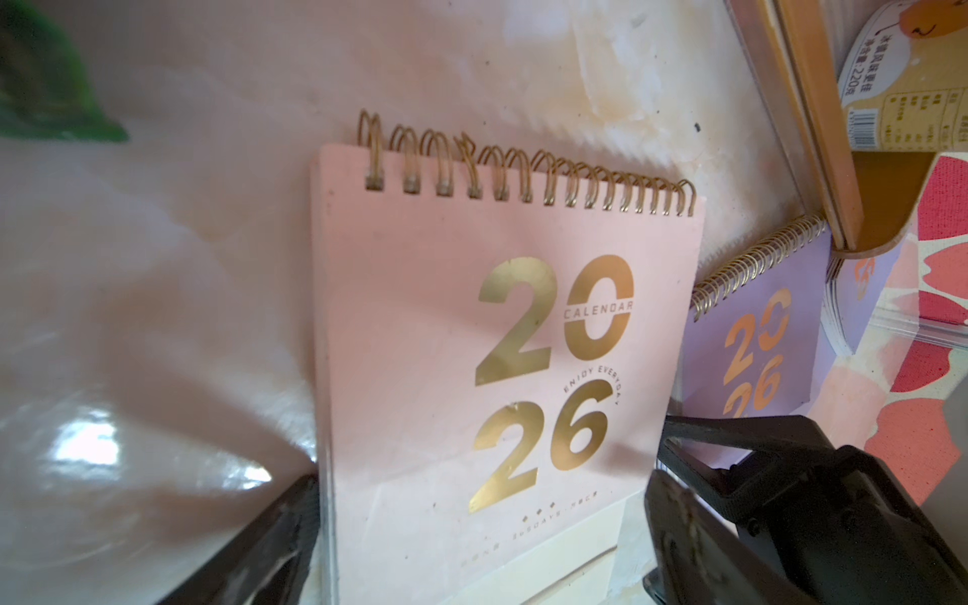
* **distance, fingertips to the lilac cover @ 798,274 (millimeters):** 232
